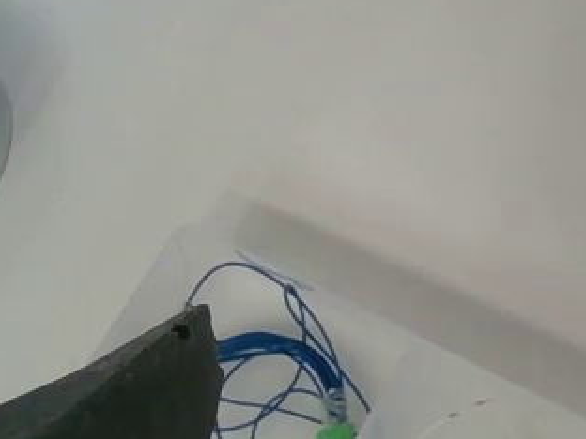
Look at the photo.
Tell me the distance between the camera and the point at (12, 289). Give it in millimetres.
Looks like 534mm.
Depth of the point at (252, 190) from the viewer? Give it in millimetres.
Looks like 511mm.
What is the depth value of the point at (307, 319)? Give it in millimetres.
Somewhere near 459mm.
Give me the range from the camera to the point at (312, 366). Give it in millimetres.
About 442mm from the camera.
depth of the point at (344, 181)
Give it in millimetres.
Roughly 493mm.
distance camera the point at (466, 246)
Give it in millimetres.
448mm or so.
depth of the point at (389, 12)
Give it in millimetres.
It's about 539mm away.
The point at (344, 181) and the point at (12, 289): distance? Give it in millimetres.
Somewhere around 213mm.
